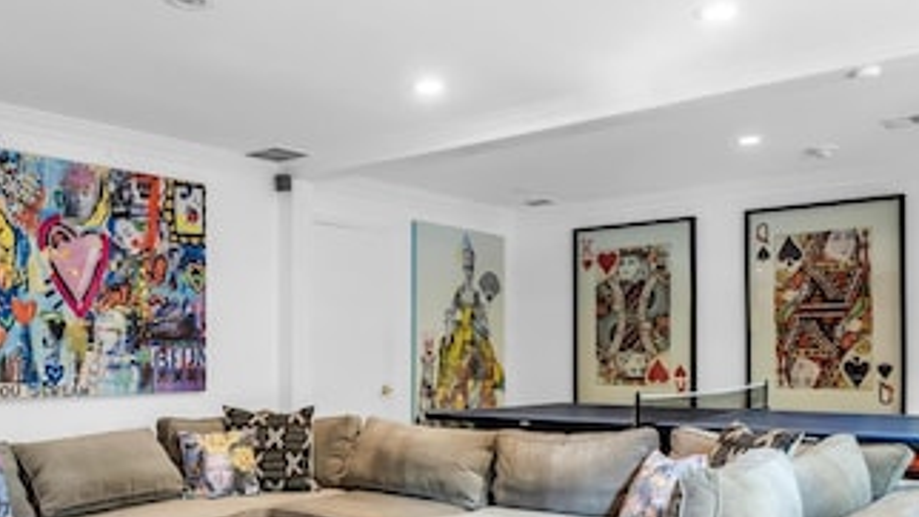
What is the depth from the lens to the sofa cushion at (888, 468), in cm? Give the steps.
Edge pixels: (878, 443), (878, 500)
Real size across the line of sight: about 19.9 cm
Apparent size = 500 - 443 = 57 px
Focal length: about 920 px
Distance = focal length * real size / apparent size = 920 * 19.9 / 57 = 321.2 cm
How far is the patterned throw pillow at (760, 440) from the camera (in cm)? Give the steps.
Edge pixels: (712, 452), (804, 435)
Real size across the line of sight: about 35.2 cm
Apparent size = sqrt((804 - 712)^2 + (452 - 435)^2) = 94 px
Distance = focal length * real size / apparent size = 920 * 35.2 / 94 = 344.5 cm
